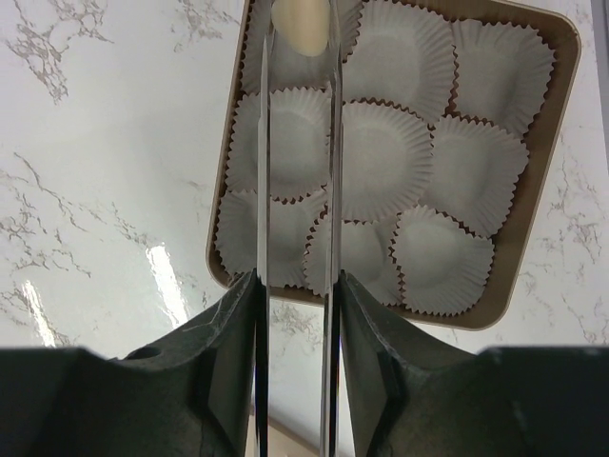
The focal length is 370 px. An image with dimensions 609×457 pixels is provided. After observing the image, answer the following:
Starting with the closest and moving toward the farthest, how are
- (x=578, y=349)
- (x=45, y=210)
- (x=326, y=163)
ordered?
(x=578, y=349)
(x=326, y=163)
(x=45, y=210)

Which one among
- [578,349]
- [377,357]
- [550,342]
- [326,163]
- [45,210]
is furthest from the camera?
[550,342]

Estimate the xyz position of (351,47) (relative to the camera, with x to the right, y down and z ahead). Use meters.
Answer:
(0.030, -0.111, 0.225)

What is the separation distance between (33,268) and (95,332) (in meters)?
0.064

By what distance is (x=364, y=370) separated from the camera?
8.9 centimetres

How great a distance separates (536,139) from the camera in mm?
226

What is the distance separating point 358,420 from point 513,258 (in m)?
0.171

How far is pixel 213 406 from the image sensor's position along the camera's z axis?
70 millimetres

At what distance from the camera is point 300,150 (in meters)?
0.244

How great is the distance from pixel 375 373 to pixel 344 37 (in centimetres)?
20.9

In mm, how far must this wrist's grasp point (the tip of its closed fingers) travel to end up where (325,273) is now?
94

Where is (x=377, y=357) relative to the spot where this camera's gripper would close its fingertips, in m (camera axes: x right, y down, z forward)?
(0.017, 0.005, -0.075)

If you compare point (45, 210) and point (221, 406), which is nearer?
point (221, 406)

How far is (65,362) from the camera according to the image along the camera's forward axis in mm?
33

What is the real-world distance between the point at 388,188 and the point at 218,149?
11.9 centimetres

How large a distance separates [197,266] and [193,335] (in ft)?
0.631

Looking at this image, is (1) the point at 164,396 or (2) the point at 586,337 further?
(2) the point at 586,337

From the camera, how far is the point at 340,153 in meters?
0.237

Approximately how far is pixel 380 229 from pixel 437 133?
7.1cm

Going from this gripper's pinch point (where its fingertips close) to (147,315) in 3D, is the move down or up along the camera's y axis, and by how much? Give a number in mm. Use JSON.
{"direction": "down", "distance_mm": 43}

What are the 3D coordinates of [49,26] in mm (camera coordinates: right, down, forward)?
(-167, -133, 242)

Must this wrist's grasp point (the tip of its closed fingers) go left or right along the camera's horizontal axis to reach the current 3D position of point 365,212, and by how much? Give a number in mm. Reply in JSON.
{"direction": "right", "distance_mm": 43}

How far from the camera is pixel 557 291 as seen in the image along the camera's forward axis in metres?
0.284

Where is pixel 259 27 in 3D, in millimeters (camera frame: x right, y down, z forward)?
(-25, -117, 213)

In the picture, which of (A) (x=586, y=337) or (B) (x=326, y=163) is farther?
(A) (x=586, y=337)

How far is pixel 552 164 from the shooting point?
10.58 inches

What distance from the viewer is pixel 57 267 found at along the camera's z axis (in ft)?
0.877
